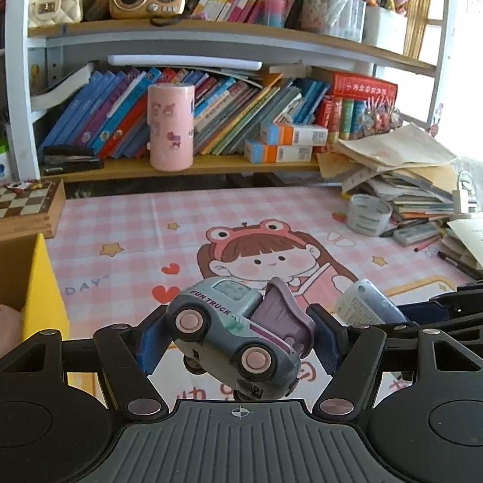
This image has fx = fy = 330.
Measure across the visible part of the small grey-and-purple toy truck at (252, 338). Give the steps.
Real size ≈ 5.4 cm
Edges: (170, 337), (314, 339)
Size in pixels = √((314 - 170)² + (339 - 337)²) = 144 px
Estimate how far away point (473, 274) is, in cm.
44.0
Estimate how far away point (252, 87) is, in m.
0.648
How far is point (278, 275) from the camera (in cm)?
42.6
